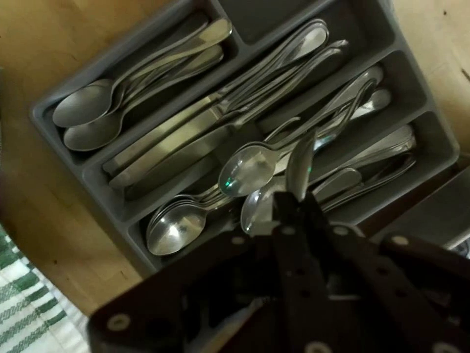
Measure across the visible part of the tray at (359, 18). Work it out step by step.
Physical span ≈ 30.7 cm
Edges: (91, 199), (405, 42)
Span in pixels = √((405 - 91)² + (199 - 42)²) = 351 px
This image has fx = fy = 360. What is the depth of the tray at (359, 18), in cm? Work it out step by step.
Depth = focal length · physical span / span in pixels = 360 · 30.7 / 351 = 31.5 cm
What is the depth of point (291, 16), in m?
0.306
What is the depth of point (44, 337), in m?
0.250
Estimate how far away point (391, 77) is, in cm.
34.1
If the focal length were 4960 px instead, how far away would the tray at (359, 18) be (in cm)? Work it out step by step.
Depth = focal length · physical span / span in pixels = 4960 · 30.7 / 351 = 433.8 cm
